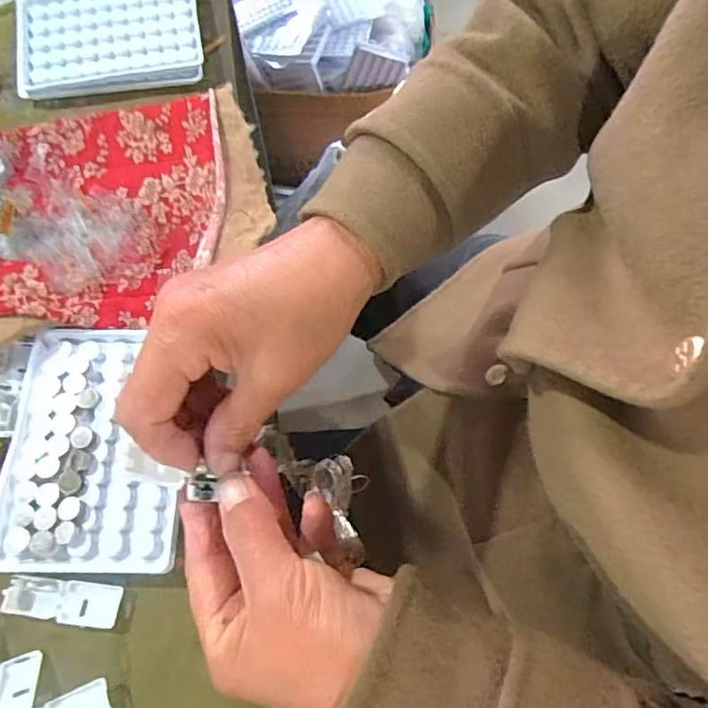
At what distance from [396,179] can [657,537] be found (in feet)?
0.57

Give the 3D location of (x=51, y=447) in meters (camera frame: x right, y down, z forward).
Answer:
(-0.158, 0.049, 0.306)

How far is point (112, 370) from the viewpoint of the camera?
32.9 cm

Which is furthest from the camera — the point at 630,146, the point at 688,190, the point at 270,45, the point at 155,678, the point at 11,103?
the point at 270,45

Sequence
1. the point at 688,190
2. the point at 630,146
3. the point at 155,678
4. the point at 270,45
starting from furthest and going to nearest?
the point at 270,45, the point at 155,678, the point at 630,146, the point at 688,190

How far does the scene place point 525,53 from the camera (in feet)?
0.87

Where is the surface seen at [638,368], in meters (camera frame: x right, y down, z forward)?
(0.100, 0.005, 0.193)

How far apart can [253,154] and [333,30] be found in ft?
2.20

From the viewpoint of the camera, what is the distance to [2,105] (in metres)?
0.41

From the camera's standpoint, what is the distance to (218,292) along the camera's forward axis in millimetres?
229

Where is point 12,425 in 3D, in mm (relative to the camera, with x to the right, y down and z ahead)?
(-192, 40, 328)

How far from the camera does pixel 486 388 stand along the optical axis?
349 millimetres

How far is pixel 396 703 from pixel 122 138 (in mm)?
364

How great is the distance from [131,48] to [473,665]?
44.4 centimetres

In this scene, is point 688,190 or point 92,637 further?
point 92,637

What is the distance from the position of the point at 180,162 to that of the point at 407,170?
0.632ft

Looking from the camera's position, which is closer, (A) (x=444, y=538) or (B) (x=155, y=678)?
(B) (x=155, y=678)

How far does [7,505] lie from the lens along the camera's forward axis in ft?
0.99

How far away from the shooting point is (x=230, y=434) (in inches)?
9.97

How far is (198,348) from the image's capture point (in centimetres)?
22.5

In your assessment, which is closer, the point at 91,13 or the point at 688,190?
the point at 688,190

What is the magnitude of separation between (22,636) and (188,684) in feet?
0.28

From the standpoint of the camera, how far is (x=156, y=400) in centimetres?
22.7
